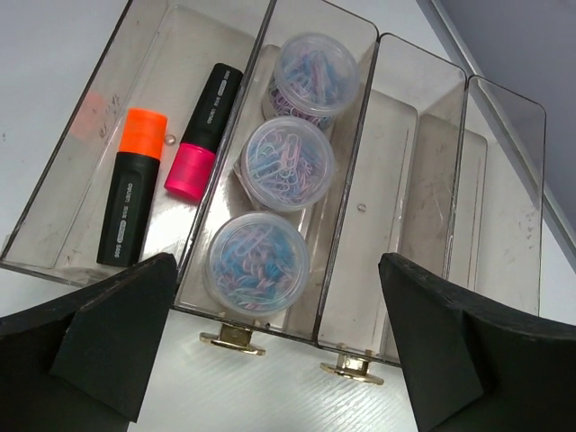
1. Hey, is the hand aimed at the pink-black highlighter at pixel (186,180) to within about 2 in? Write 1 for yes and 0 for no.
0
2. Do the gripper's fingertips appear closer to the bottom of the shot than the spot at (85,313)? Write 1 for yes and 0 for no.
0.
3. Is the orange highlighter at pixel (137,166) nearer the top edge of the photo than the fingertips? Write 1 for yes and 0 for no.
1.
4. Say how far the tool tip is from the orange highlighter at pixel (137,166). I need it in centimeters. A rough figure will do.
The fingertips are 13 cm from the orange highlighter at pixel (137,166).
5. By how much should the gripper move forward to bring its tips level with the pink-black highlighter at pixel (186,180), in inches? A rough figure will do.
About 3 in.
